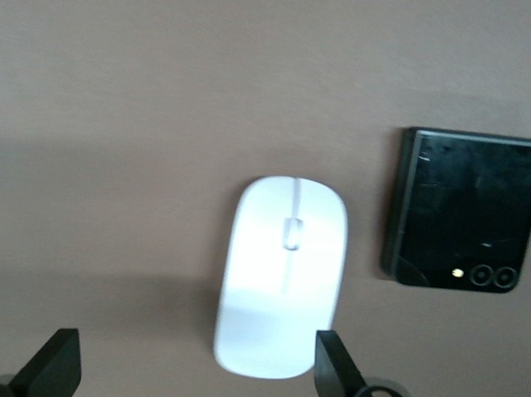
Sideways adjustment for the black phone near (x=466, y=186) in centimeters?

right: 13.4

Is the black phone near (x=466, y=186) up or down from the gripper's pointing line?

up

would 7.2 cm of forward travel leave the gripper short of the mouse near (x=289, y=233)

No.

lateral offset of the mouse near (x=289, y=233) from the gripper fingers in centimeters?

right: 4.2

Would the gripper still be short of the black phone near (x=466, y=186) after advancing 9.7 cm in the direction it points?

No.

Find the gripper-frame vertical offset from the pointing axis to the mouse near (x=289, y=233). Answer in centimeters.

up: 4.5

